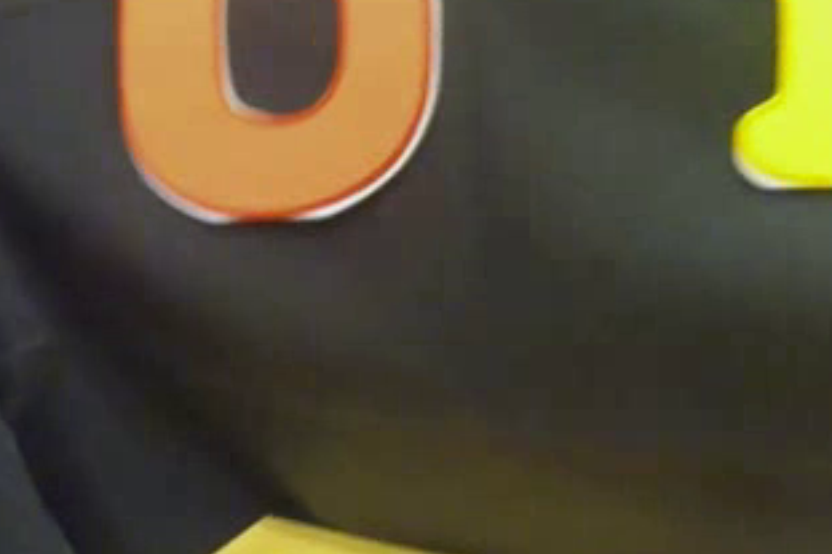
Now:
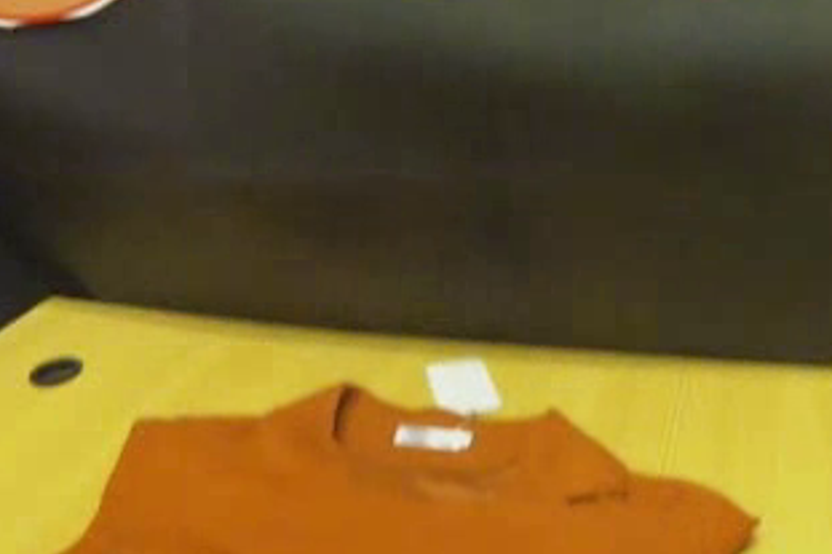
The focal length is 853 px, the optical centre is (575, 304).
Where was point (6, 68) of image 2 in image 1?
[218, 270]
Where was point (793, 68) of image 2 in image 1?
out of view
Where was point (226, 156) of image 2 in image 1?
[526, 401]
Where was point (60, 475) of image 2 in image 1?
out of view
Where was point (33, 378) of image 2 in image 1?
out of view
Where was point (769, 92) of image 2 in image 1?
out of view
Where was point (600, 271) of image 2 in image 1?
out of view
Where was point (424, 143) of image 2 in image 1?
[802, 399]
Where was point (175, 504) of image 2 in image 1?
out of view
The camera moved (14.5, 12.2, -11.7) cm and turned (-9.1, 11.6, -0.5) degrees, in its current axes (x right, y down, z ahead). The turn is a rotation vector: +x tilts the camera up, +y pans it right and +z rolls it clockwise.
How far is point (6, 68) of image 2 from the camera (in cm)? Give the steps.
Same point in image 1: (218, 270)
Lens distortion: too large to triangulate
Estimated depth ≈ 61.1 cm
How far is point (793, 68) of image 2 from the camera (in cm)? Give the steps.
Same point in image 1: out of view, so can't triangulate
Estimated depth ≈ 54.4 cm
